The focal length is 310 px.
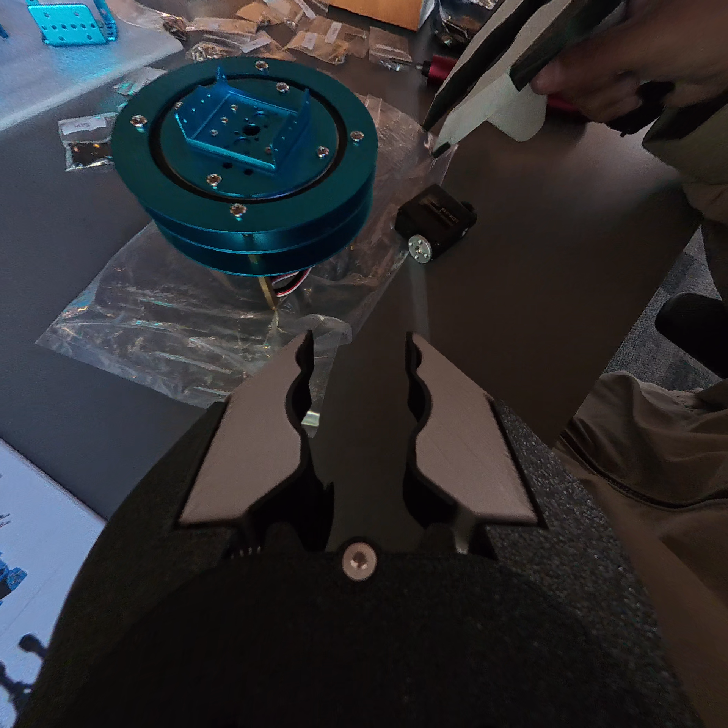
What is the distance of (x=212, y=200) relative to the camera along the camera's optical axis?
129mm

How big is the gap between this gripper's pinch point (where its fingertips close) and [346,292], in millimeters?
62

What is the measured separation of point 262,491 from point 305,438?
1.7 centimetres

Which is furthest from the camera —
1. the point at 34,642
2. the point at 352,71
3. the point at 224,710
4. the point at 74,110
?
the point at 352,71

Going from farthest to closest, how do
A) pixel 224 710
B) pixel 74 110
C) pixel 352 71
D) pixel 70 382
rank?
pixel 352 71, pixel 74 110, pixel 70 382, pixel 224 710

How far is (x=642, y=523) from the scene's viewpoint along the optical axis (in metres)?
0.192

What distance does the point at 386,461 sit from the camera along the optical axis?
169 millimetres

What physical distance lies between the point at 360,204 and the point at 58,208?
0.717 feet

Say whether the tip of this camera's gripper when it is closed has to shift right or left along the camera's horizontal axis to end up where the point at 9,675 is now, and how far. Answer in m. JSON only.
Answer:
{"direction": "left", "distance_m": 0.146}

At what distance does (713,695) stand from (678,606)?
0.103 ft

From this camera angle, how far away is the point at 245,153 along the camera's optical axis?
13.5cm

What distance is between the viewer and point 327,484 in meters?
0.162

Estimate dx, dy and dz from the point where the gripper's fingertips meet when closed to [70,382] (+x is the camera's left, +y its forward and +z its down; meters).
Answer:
(0.163, 0.017, 0.025)

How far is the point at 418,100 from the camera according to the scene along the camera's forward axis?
0.282 m

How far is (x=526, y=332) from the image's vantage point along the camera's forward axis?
20.6 centimetres

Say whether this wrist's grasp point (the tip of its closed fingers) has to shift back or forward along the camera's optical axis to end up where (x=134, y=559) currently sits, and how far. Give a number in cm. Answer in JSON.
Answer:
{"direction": "back", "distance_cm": 9.7}

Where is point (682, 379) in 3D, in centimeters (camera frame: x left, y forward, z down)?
(-111.8, 107.2, 5.5)

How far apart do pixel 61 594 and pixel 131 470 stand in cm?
5.5

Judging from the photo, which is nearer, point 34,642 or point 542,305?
point 34,642

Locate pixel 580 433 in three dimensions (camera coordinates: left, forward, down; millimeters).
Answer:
(-209, 296, 68)

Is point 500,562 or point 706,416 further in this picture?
point 706,416

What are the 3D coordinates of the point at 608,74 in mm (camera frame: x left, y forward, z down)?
(-161, 200, -190)

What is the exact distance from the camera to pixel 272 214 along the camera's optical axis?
0.127m

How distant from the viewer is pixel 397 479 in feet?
0.545

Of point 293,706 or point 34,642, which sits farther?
point 34,642

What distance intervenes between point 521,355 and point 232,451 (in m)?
0.186

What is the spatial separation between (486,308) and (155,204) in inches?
7.52
